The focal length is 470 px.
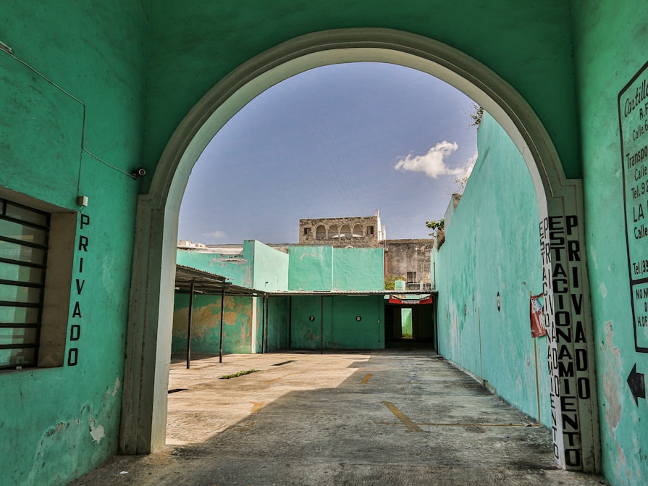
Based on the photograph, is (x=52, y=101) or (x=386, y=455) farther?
(x=386, y=455)

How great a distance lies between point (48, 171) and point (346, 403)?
18.1ft

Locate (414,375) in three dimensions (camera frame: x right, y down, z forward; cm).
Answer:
(222, 325, 1157)

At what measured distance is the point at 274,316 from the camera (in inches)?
868

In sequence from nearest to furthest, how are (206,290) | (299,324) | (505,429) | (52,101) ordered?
(52,101) < (505,429) < (206,290) < (299,324)

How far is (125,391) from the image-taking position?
14.0 feet

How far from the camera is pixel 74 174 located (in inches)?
145

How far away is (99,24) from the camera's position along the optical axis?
4.00 metres

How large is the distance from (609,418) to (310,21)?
4.29 metres

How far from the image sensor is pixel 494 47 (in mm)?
4374

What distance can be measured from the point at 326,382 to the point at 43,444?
7478 millimetres

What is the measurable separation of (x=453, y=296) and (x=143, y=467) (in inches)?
471

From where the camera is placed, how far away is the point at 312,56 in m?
4.68

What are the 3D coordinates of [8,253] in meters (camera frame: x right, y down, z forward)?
(-2.20, 0.07, 3.33)

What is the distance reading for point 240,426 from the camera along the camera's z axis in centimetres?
563

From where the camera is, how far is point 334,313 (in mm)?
23040

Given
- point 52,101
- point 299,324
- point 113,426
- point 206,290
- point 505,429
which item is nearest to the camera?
point 52,101

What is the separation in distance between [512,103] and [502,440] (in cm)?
338

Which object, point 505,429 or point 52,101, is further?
point 505,429

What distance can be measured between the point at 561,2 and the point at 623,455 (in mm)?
3817

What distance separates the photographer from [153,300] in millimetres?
4416

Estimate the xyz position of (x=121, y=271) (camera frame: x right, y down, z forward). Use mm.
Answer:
(-1824, 262, 4298)

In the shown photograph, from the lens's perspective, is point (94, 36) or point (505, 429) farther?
point (505, 429)
